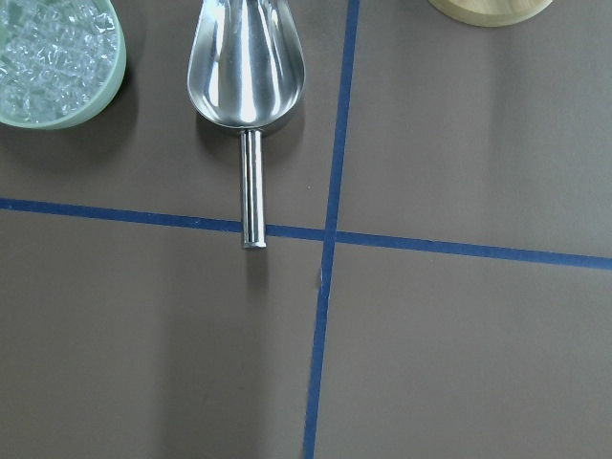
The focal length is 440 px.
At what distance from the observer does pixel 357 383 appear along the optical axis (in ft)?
1.240

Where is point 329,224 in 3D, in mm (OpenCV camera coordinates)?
(20, -3, 389)

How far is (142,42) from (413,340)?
360 mm

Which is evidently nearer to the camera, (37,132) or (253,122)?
(253,122)

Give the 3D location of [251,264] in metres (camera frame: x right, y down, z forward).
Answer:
(-0.049, 0.032, 0.387)

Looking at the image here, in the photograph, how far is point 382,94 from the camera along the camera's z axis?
397 millimetres

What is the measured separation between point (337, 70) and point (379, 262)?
0.580ft

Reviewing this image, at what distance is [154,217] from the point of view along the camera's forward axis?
39.2 cm

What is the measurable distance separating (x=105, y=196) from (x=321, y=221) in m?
0.194

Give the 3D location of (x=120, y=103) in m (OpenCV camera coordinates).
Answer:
(-0.169, -0.113, 0.400)

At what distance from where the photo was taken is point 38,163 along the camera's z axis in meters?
0.397

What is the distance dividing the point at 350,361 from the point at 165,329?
0.162 metres

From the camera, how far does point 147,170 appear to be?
39.5 cm

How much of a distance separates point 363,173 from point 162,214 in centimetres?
18.2

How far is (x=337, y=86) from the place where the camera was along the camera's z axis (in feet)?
1.305

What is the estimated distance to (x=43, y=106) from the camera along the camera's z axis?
14.27 inches

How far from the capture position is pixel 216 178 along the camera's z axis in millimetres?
394

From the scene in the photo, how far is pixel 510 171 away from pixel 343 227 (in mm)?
155

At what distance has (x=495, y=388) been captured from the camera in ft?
1.232

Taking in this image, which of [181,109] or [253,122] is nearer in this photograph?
[253,122]
